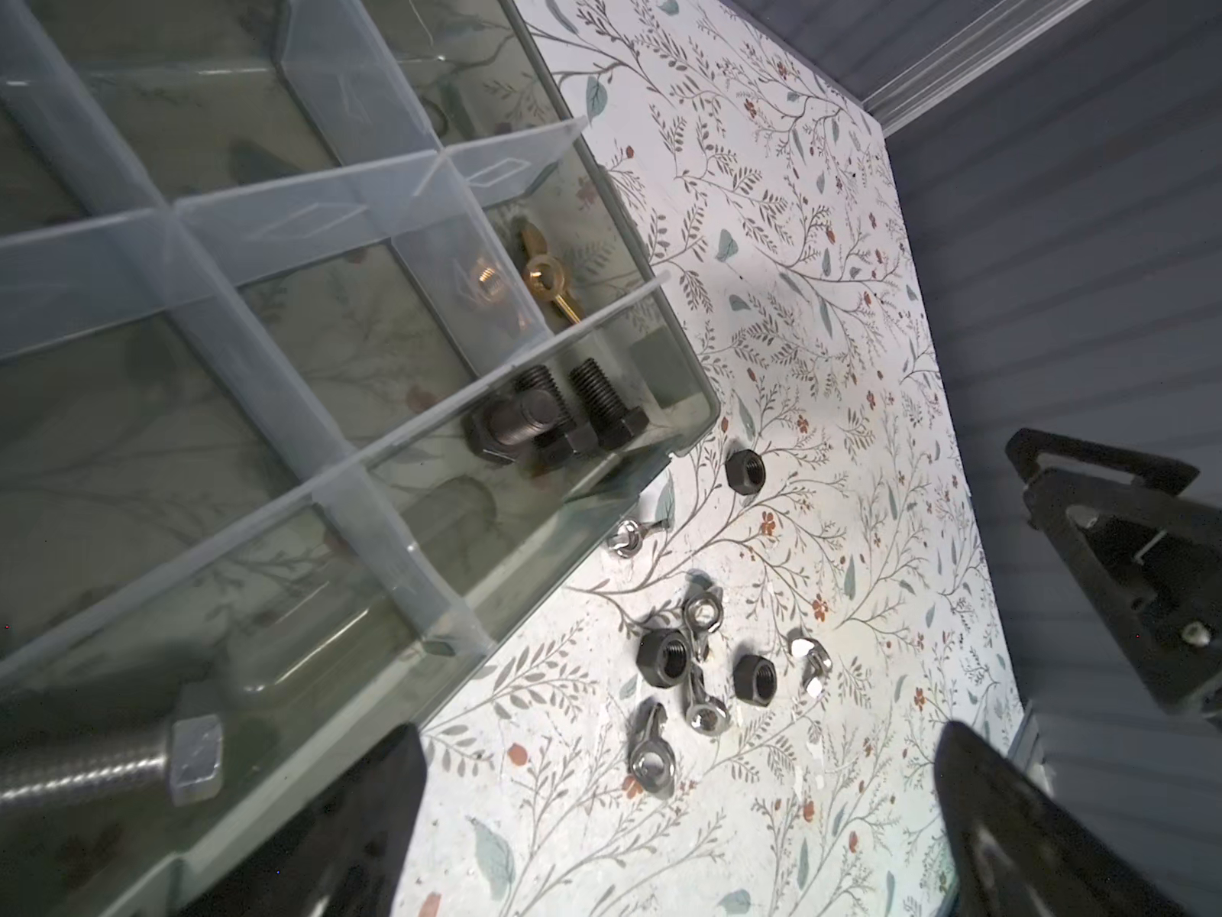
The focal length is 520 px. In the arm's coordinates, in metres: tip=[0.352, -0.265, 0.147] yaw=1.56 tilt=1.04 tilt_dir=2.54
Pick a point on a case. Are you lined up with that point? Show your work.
Case: at (144, 476)
Where the gripper would land if it went straight down: (433, 700)
Gap right in the picture ≈ -0.087 m
Gap up in the picture ≈ 0.059 m
Picture right, in the arm's axes = (cos(yaw), sin(yaw)) = (cos(1.56), sin(1.56)) = (0.011, 1.000)
Picture up, in the arm's axes = (-sin(yaw), cos(yaw)) = (-1.000, 0.011)
Move = gap right × picture right + gap up × picture up = -0.087 × (0.011, 1.000) + 0.059 × (-1.000, 0.011) = (-0.060, -0.086) m
New position = tip + move = (0.352, -0.265) + (-0.060, -0.086) = (0.292, -0.351) m
Distance to move = √((-0.060)² + (-0.086)²) = 0.105 m
Lined up (within 0.02 m)? 0.105 ≥ 0.02, so no
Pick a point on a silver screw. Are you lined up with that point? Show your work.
Silver screw: at (104, 774)
Where the gripper would land if it went straight down: (433, 700)
Gap right in the picture ≈ -0.077 m
Gap up in the picture ≈ -0.009 m
Picture right, in the arm's axes = (cos(yaw), sin(yaw)) = (cos(1.56), sin(1.56)) = (0.011, 1.000)
Picture up, in the arm's axes = (-sin(yaw), cos(yaw)) = (-1.000, 0.011)
Move = gap right × picture right + gap up × picture up = -0.077 × (0.011, 1.000) + (-0.009) × (-1.000, 0.011) = (0.008, -0.077) m
New position = tip + move = (0.352, -0.265) + (0.008, -0.077) = (0.360, -0.342) m
Distance to move = √(0.008² + (-0.077)²) = 0.077 m
Lined up (within 0.02 m)? 0.077 ≥ 0.02, so no
